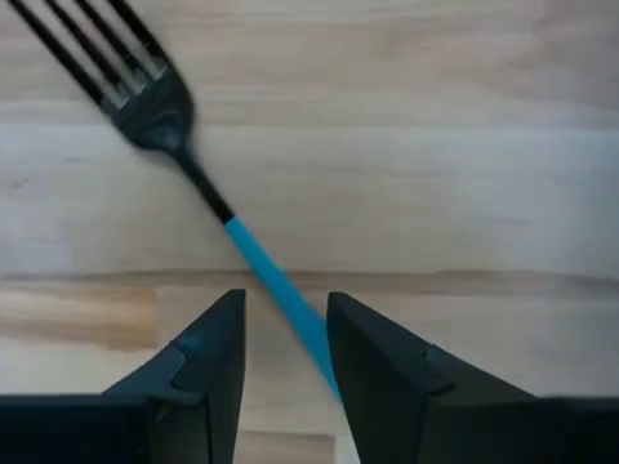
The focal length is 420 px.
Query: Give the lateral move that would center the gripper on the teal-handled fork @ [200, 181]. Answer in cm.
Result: left: 2.3 cm
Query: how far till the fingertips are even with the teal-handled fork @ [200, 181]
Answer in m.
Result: about 0.011 m
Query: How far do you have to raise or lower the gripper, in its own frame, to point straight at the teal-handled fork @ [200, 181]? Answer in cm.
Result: up: 3.2 cm
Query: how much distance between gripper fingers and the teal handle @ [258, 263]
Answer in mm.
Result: about 14 mm
